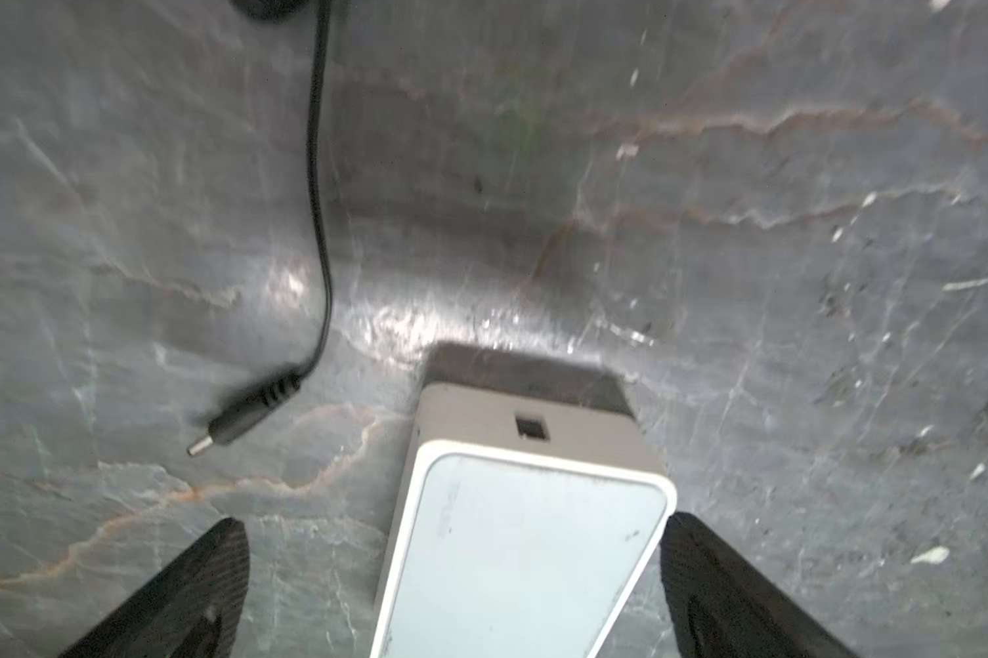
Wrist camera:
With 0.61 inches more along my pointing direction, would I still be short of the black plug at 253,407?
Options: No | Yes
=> Yes
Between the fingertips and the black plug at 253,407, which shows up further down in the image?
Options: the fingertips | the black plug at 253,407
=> the fingertips
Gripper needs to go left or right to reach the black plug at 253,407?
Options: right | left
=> left
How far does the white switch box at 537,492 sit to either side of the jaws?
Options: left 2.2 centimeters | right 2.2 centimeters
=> right 2.2 centimeters
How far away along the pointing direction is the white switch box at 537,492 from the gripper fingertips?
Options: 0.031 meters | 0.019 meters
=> 0.019 meters
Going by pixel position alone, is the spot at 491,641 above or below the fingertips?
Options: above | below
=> below
